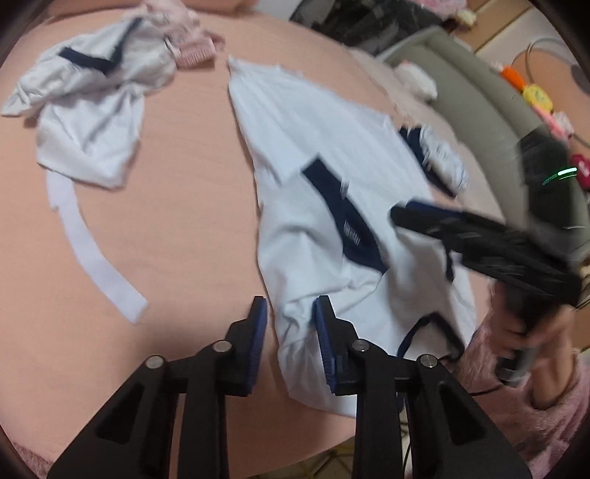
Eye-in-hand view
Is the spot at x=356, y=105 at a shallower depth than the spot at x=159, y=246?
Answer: Nope
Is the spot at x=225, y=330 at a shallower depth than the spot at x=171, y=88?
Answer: Yep
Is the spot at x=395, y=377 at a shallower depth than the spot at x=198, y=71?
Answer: Yep
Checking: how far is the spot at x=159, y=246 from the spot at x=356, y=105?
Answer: In the real scene, the spot at x=159, y=246 and the spot at x=356, y=105 are separated by 441 mm, point to point.
